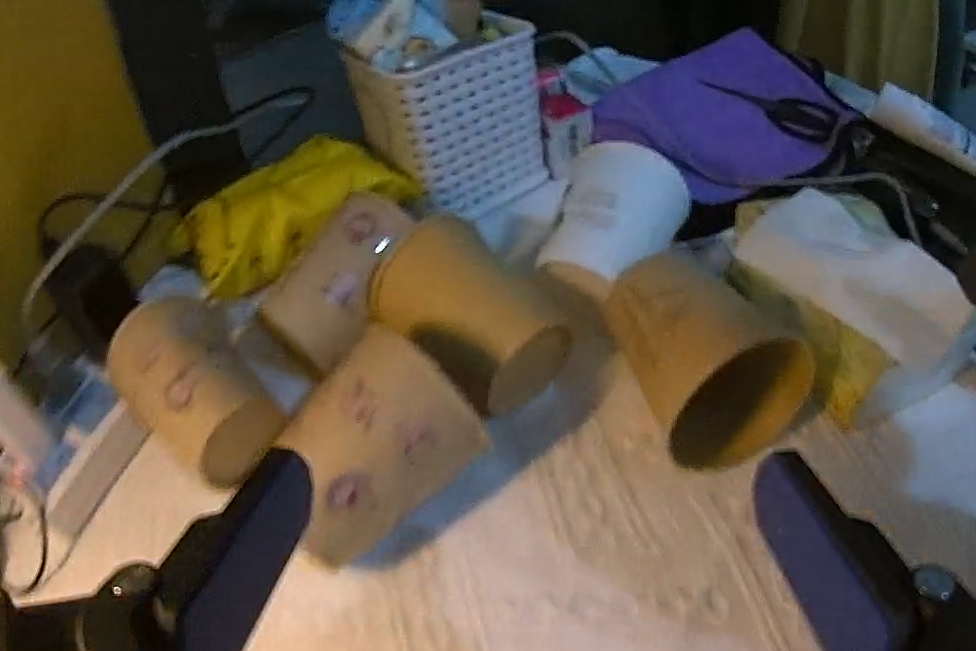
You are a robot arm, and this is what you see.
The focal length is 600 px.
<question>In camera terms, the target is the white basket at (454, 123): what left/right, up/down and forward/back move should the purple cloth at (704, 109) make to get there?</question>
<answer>Left by 17.3 cm, down by 3.3 cm and back by 6.4 cm</answer>
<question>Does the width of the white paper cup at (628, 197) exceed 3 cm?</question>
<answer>Yes</answer>
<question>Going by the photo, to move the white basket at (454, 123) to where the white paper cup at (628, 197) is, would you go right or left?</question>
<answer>Right</answer>
